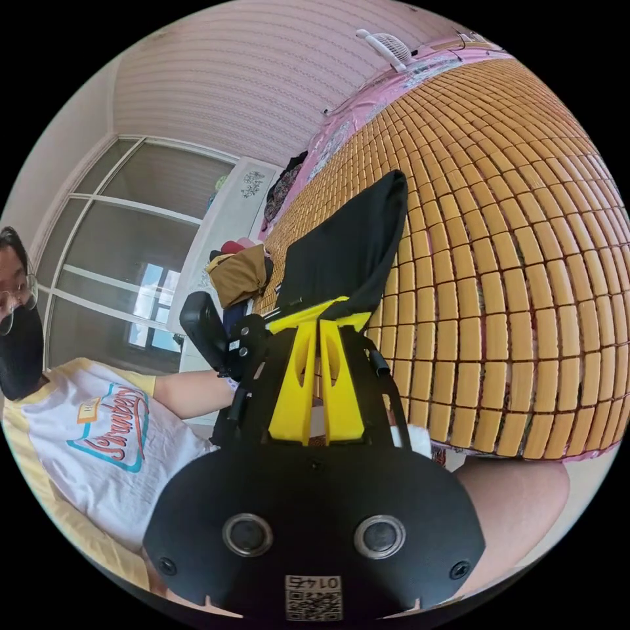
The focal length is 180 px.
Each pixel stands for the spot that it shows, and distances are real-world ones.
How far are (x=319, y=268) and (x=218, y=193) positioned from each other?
1569 mm

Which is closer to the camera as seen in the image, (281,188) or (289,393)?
(289,393)

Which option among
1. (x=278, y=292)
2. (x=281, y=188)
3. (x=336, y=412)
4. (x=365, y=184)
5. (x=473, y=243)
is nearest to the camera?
(x=336, y=412)

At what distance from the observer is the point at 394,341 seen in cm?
19.5

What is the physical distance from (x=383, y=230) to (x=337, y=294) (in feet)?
0.40

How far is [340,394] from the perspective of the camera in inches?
2.79

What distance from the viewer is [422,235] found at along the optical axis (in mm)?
186

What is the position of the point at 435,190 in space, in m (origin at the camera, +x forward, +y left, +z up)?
(0.170, -0.152, 0.165)

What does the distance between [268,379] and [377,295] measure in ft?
0.58

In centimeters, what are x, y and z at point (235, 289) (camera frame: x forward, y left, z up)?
(76.6, 35.6, 14.2)

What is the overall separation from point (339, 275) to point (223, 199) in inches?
62.07

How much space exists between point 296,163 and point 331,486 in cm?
154.4

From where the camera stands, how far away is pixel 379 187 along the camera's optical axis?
0.799 feet

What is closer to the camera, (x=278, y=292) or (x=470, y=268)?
(x=470, y=268)

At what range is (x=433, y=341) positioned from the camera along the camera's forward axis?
156mm

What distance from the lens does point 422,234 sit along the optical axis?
0.18 m

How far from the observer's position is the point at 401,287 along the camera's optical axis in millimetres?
202

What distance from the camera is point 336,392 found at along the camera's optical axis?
72mm

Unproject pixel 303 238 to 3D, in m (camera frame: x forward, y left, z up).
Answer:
(0.487, 0.036, 0.231)

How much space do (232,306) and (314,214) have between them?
22.97 inches

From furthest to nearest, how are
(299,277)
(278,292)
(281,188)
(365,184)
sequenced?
(281,188)
(278,292)
(299,277)
(365,184)

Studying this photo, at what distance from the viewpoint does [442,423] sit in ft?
0.41

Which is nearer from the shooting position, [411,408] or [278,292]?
[411,408]
